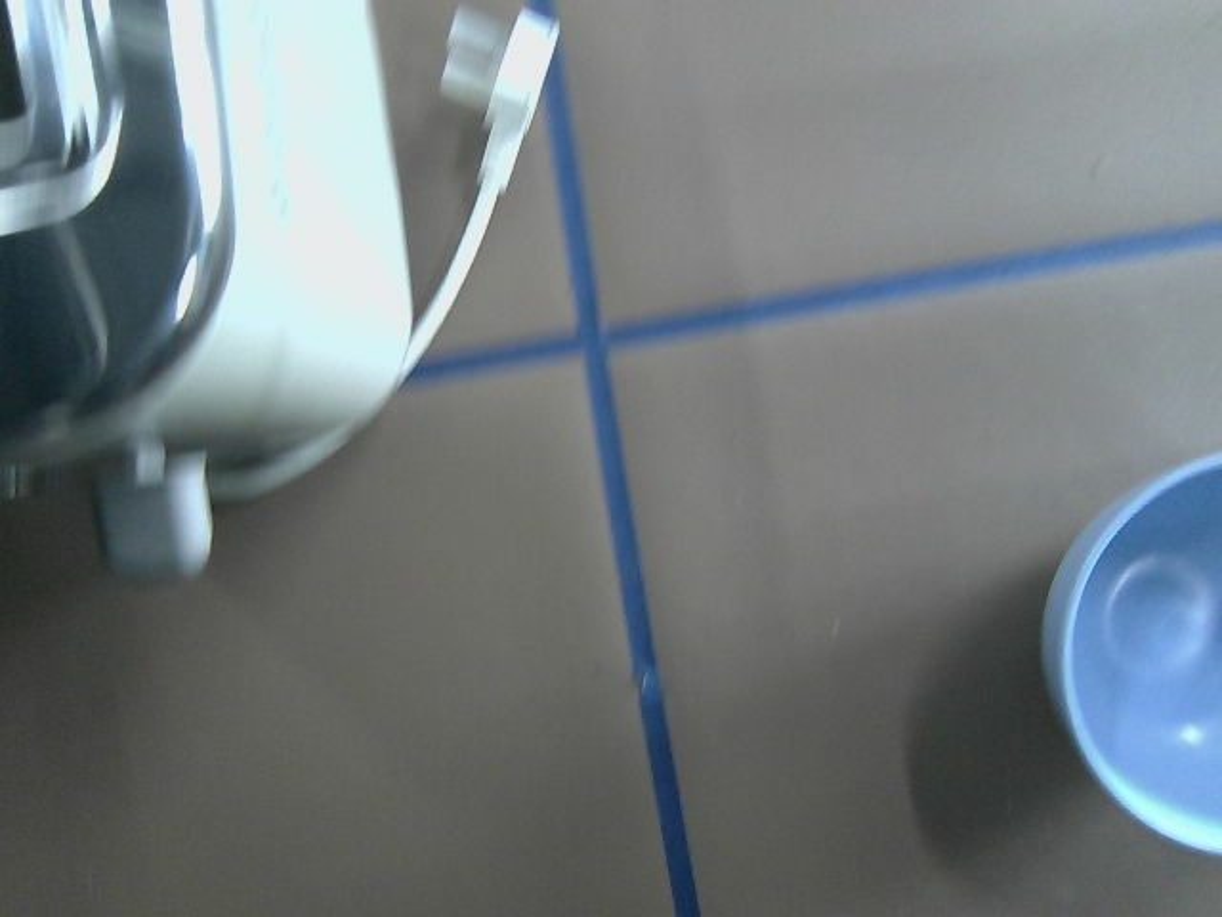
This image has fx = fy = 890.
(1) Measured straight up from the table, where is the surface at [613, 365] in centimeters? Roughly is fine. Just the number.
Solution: 0
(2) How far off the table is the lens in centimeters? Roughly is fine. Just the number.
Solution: 35
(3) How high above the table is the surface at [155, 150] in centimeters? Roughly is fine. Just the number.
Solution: 18
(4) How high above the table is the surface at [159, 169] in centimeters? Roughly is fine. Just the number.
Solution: 18
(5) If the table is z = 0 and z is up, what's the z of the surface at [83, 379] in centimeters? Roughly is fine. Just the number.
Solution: 18
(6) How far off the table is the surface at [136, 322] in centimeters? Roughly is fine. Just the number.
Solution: 18
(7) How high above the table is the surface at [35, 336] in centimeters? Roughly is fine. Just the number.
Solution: 18
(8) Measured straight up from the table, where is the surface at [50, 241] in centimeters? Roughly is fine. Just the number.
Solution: 18
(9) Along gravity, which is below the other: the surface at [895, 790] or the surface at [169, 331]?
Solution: surface at [895, 790]
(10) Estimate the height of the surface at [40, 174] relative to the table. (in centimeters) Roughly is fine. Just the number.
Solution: 18
